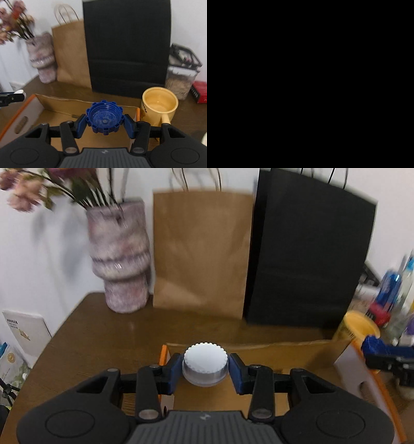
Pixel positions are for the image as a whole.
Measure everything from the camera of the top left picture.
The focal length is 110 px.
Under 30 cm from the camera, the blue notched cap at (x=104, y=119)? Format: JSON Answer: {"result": true}
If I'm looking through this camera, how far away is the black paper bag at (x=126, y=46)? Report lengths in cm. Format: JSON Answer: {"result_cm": 30.9}
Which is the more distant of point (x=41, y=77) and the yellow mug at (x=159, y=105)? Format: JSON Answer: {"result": "point (x=41, y=77)"}
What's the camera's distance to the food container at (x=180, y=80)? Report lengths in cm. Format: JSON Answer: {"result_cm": 30.3}
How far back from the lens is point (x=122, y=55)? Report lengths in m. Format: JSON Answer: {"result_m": 0.328}
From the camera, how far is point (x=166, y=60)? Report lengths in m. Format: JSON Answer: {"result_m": 0.282}
